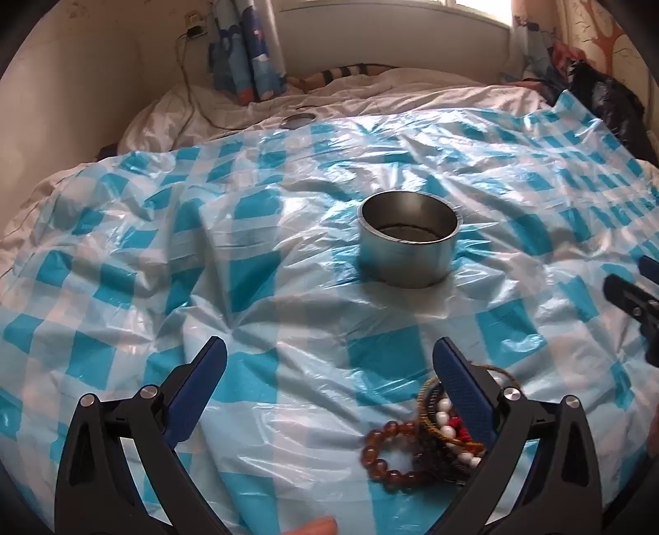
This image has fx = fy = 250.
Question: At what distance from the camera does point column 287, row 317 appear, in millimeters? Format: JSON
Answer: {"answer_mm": 215}

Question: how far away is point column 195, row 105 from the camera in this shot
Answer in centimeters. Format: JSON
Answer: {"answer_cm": 59.8}

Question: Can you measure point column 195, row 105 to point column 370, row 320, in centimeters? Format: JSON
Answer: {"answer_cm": 81.5}

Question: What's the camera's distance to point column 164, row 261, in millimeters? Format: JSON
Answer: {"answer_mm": 273}

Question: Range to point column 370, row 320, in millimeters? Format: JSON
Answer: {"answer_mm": 196}

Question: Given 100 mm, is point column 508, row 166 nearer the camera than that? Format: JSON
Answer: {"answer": false}

